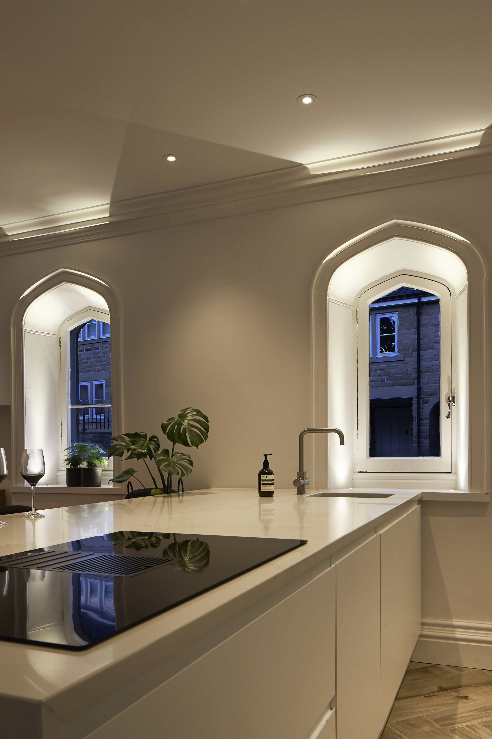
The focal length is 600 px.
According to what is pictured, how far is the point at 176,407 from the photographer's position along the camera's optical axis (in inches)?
153

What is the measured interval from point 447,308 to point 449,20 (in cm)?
174

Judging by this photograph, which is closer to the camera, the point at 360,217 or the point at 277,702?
the point at 277,702

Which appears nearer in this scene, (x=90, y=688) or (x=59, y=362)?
(x=90, y=688)

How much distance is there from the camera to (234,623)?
893mm

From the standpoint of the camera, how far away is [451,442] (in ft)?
11.5

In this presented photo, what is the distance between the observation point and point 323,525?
1.65 m

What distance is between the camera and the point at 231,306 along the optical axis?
3.74 m

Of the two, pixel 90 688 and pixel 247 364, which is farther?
pixel 247 364

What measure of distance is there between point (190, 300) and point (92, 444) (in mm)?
1507

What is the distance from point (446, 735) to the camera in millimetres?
2244

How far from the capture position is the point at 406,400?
145 inches

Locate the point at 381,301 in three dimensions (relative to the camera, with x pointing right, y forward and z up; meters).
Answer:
(0.87, 3.85, 0.44)

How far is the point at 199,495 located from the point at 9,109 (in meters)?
2.06

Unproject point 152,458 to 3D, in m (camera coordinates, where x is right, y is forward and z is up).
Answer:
(-0.54, 3.43, -0.51)

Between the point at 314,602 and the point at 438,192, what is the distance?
266 cm

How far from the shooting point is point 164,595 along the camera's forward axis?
870mm

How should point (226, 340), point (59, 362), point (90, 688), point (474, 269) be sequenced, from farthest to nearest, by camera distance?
point (59, 362), point (226, 340), point (474, 269), point (90, 688)

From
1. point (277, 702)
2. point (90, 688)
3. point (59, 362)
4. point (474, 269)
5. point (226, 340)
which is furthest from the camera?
point (59, 362)

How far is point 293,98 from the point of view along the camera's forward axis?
2.80 m

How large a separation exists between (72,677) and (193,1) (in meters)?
2.27

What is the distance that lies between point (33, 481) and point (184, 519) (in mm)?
471

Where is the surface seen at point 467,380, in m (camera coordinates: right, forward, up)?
(1.18, 3.14, -0.06)
